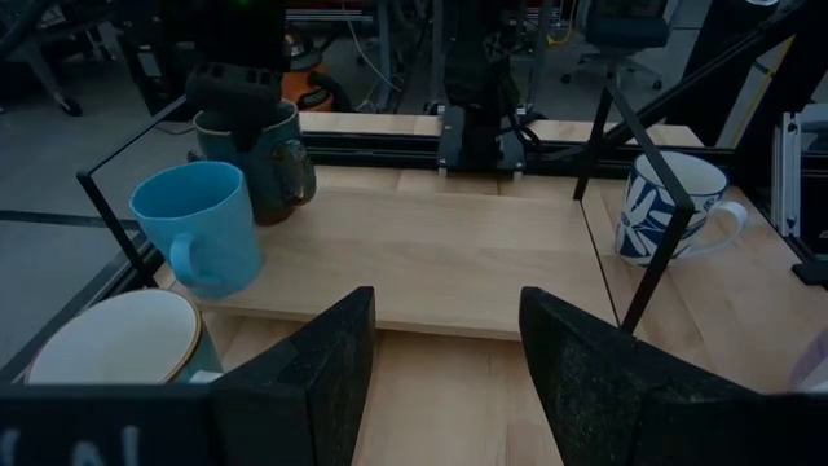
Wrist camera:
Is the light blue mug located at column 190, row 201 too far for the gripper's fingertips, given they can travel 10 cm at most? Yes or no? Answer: Yes
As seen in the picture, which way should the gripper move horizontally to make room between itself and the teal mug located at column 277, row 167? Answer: Right
